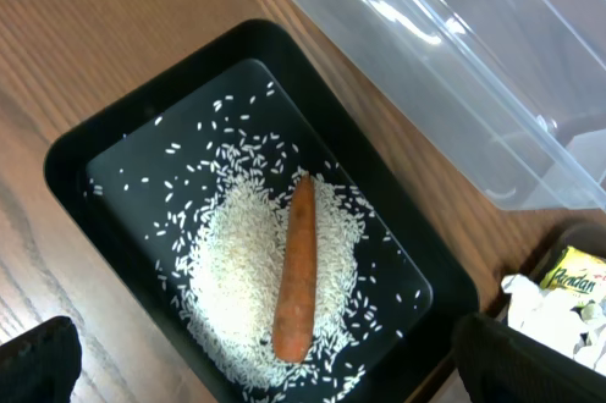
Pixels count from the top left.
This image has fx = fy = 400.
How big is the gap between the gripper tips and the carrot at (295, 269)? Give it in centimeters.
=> It's 18.0 cm.
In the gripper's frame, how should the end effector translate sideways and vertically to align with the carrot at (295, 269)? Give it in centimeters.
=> Shift 2.1 cm right and 9.3 cm down.
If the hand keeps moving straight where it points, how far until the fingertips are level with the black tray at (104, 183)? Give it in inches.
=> Close to 7.0 in.
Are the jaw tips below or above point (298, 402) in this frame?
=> In the frame, the jaw tips are above point (298, 402).
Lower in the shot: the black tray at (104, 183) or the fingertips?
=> The fingertips are lower in the shot.
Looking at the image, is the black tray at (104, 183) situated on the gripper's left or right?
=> Hmm, left.
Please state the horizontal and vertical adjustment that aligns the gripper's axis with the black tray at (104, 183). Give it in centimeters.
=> You'd move 11.0 cm left and 4.0 cm down.
